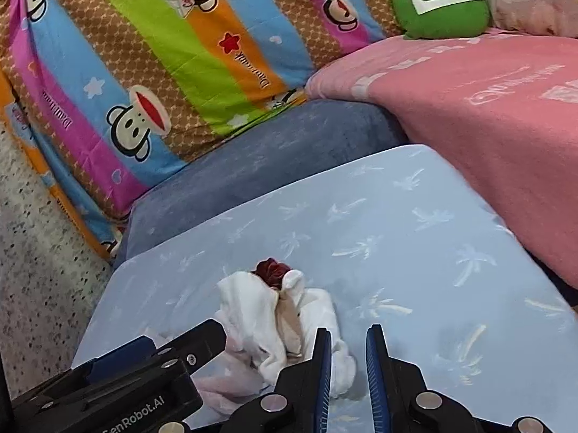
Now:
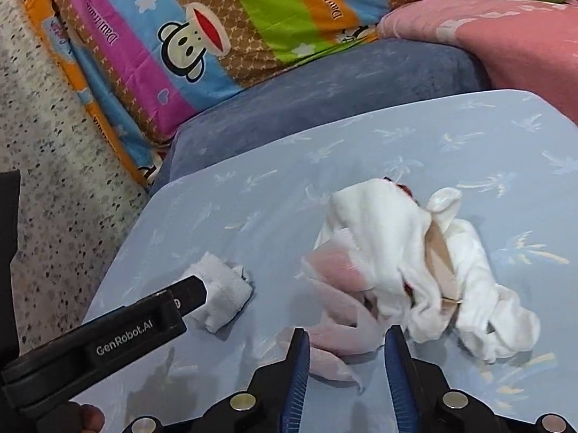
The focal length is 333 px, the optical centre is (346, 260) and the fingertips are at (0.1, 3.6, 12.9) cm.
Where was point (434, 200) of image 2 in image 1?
[286, 280]
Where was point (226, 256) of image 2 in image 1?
[165, 327]
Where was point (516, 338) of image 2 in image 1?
[344, 379]
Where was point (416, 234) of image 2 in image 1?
[266, 309]
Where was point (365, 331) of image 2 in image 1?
[242, 380]
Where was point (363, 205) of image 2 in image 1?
[232, 291]
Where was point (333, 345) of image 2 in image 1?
[223, 390]
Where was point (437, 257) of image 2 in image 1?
[287, 323]
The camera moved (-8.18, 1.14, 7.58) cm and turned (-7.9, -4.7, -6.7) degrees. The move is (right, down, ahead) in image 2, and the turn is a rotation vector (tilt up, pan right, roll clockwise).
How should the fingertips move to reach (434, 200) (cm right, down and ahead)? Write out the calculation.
Same point in image 1: (286, 280)
Lens distortion: small
Corrected for the turn = (286, 280) rotated by (7.9, 4.7, 6.7) degrees = (314, 229)
Shift in x = 314 - 434 = -120 px
Pixels from centre = 314 - 346 = -32 px
Depth = (focal length × move right - pixels from centre × move ahead) / shift = (333 × (-8.18) - (-32) × 7.58) / (-120) = (-2723.94 - (-242.56)) / (-120) = -2481.38 / (-120) = 20.7 cm
Right of the camera ≈ 5.7 cm
Down from the camera ≈ -3.9 cm
Offset = (right, down, depth) - fingertips = (5.7, -3.9, 20.7) - (0.1, 3.6, 12.9) = (5.6, -7.5, 7.8) cm
Between the fingers? no
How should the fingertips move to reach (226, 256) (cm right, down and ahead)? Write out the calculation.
Same point in image 1: (165, 327)
Lens distortion: too large to triangulate
Estimated depth ≈ 32.1 cm
Right of the camera ≈ -12.1 cm
Down from the camera ≈ -0.5 cm
Offset = (right, down, depth) - fingertips = (-12.1, -0.5, 32.1) - (0.1, 3.6, 12.9) = (-12.2, -4.1, 19.2) cm
Between the fingers? no
